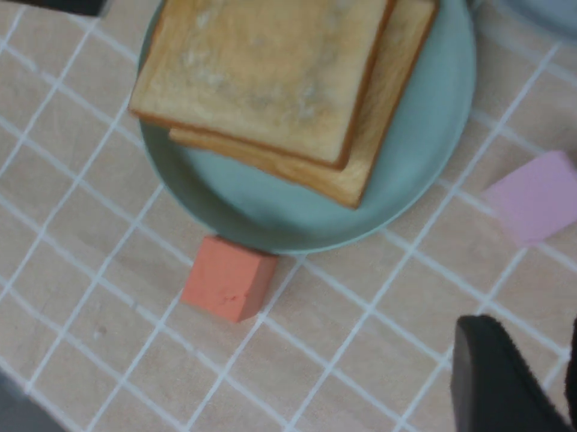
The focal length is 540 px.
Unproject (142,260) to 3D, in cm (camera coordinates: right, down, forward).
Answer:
(-8.7, 2.7, 33.2)

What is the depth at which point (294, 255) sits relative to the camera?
313 millimetres

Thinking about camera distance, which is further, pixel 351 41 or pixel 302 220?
pixel 302 220

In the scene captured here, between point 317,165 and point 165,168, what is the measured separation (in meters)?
0.094

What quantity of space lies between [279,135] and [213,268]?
77 mm

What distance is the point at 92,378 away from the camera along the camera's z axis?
1.091 ft

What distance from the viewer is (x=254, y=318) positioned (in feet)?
1.033

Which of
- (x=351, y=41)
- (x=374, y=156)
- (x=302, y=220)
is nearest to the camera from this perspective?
(x=351, y=41)

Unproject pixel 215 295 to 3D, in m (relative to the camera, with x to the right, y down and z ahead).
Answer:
(-0.038, 0.041, 0.284)

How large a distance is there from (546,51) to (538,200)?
3.54 inches

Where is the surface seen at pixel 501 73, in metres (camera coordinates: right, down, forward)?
(0.115, -0.077, 0.293)

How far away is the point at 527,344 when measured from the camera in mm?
282

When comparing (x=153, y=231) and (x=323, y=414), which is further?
(x=153, y=231)

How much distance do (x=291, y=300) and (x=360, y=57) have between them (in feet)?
0.453

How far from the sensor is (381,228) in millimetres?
303

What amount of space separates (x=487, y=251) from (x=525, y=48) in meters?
0.111

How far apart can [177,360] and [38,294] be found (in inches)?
3.87

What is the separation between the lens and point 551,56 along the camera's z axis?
28.8 cm

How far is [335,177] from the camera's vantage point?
29.2 cm

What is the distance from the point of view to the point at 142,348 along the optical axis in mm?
328

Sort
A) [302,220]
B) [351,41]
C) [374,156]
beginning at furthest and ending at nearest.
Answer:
[302,220] > [374,156] > [351,41]

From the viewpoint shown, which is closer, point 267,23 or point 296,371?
point 267,23

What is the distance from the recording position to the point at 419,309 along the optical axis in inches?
11.63
